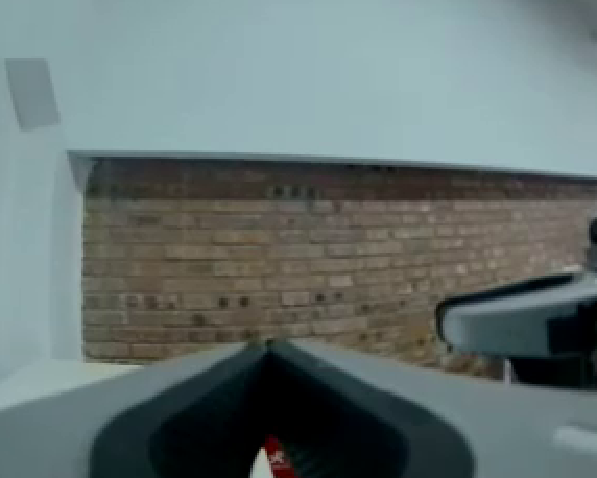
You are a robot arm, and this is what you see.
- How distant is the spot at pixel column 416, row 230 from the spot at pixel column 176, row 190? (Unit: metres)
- 0.952 m
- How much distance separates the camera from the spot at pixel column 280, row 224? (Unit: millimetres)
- 1116 mm
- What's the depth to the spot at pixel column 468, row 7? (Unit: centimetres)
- 131.9 cm
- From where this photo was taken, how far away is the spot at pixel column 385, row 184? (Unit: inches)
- 49.3 in
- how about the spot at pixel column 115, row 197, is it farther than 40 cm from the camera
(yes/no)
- Yes
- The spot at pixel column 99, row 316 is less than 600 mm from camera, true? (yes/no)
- No
